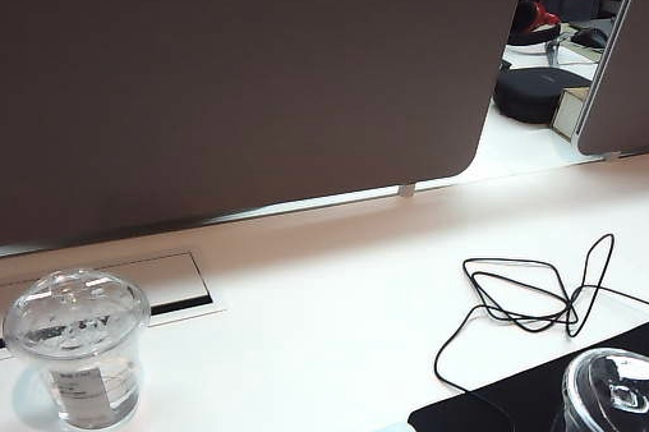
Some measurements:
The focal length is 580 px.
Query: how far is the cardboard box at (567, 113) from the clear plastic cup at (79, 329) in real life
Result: 91.2cm
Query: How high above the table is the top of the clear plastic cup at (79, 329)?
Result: 11.3cm
